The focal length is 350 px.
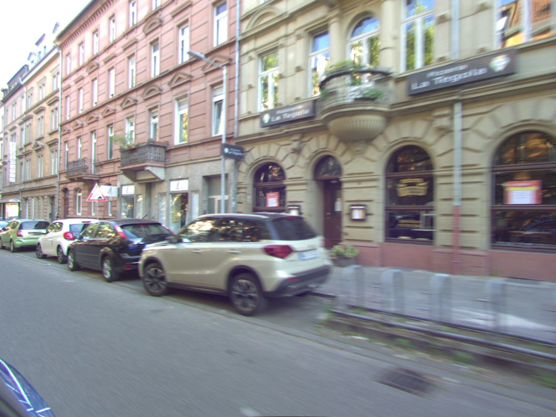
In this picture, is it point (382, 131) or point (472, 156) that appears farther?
point (382, 131)

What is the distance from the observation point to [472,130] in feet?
26.3

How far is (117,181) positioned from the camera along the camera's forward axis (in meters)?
21.1

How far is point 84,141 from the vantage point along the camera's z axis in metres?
25.1

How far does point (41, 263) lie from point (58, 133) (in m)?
20.8

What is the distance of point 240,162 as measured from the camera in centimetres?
1359

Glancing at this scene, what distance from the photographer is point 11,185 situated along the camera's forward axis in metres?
40.3

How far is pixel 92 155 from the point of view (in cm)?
2455

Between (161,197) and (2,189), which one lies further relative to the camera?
(2,189)

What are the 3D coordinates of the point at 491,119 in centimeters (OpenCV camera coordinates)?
(484, -195, 768)

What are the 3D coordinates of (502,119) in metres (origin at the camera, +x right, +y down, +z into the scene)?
(4.98, -1.92, 7.50)

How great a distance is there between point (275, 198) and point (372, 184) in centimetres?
419

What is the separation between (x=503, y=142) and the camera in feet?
25.7

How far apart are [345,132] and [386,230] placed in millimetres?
2953

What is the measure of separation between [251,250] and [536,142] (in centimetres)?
708

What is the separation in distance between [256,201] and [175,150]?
219 inches

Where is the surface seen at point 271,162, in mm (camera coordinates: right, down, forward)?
(-238, -1655, 12714)

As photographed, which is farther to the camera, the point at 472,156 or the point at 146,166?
the point at 146,166

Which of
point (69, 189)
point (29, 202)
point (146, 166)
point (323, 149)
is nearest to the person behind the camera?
point (323, 149)

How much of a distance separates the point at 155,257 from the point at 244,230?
2.18 metres

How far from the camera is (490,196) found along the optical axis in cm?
789

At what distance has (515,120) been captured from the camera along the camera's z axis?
291 inches

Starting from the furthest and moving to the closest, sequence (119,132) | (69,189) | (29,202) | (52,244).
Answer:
(29,202)
(69,189)
(119,132)
(52,244)
